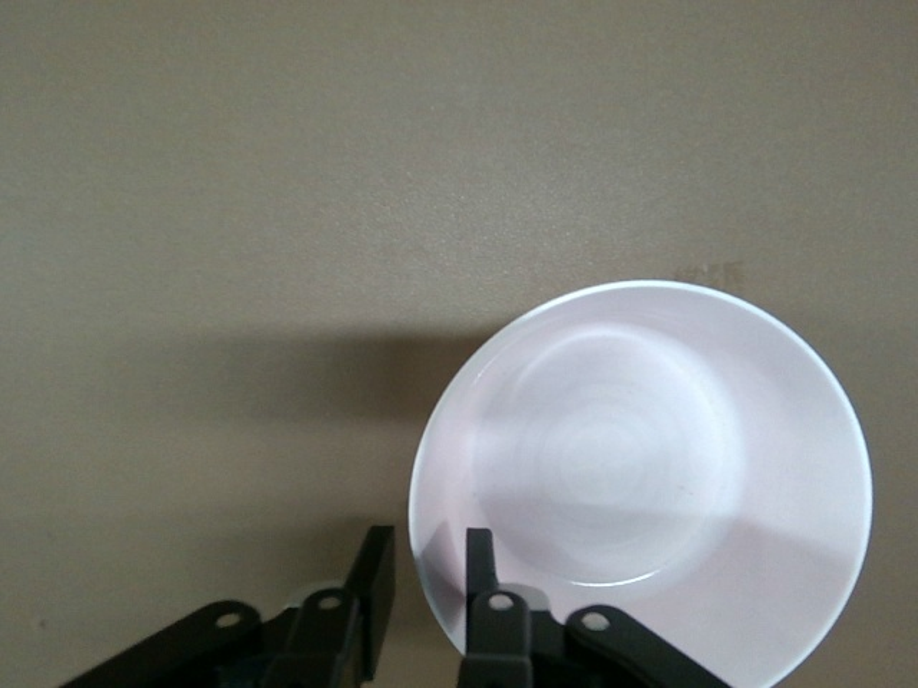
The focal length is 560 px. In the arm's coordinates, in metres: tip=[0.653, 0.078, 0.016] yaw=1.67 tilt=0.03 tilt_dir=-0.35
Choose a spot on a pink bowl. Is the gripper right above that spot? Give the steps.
Pink bowl: pixel (646, 482)
Going straight down, the gripper lands at: (428, 560)
Error right in the picture ≈ 0.072 m
Error up in the picture ≈ 0.014 m
Picture right, in the arm's axes = (cos(yaw), sin(yaw)) = (cos(1.67), sin(1.67)) = (-0.099, 0.995)
Picture up, in the arm's axes = (-sin(yaw), cos(yaw)) = (-0.995, -0.099)
Move = error right × picture right + error up × picture up = 0.072 × (-0.099, 0.995) + 0.014 × (-0.995, -0.099) = (-0.021, 0.070) m
Target = tip + move = (0.653, 0.078) + (-0.021, 0.070) = (0.632, 0.148) m
Distance to move = √((-0.021)² + 0.070²) = 0.073 m
Lined up (within 0.02 m)? 0.073 ≥ 0.02, so no
